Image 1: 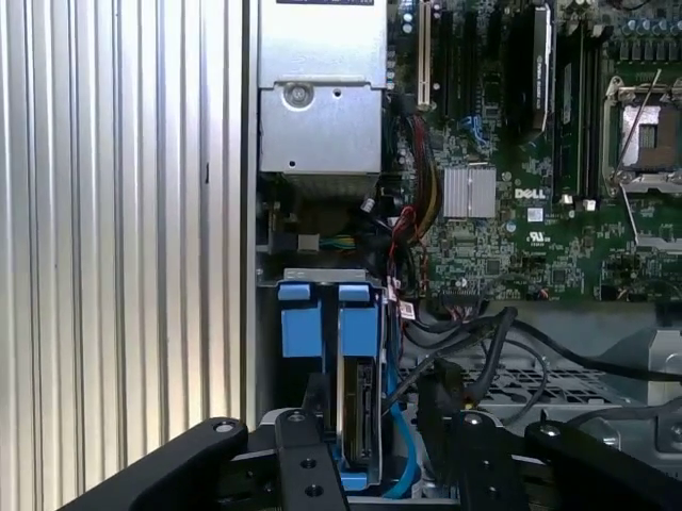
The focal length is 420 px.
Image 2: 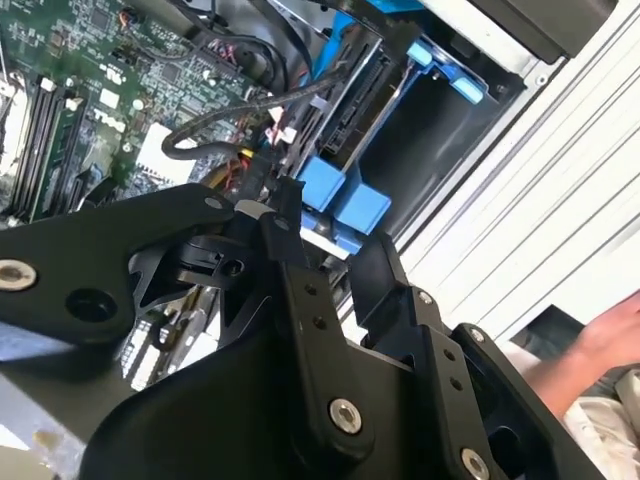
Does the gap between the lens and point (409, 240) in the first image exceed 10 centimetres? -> yep
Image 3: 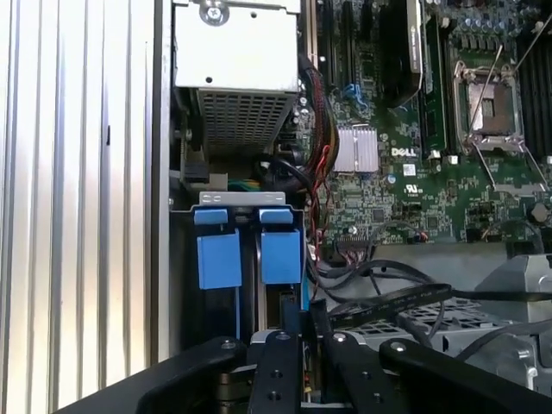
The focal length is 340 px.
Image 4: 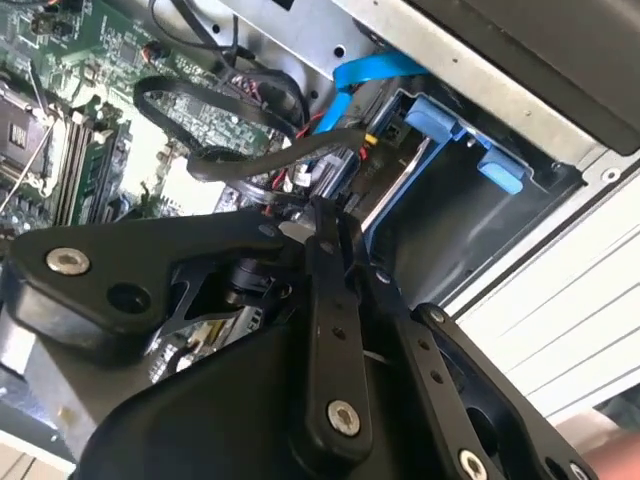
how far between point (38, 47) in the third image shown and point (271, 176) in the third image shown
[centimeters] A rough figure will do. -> The segment joining point (38, 47) in the third image shown and point (271, 176) in the third image shown has a length of 25 centimetres.
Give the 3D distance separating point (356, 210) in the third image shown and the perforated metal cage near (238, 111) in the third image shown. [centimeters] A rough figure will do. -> The vector from point (356, 210) in the third image shown to the perforated metal cage near (238, 111) in the third image shown has a length of 17 centimetres.
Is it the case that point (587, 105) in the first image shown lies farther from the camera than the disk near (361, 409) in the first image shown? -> yep
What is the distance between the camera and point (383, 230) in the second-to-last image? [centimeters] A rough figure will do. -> By my estimate, point (383, 230) in the second-to-last image is 33 centimetres from the camera.
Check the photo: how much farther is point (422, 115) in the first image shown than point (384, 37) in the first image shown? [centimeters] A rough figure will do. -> The range offset of point (422, 115) in the first image shown beyond point (384, 37) in the first image shown is 14 centimetres.
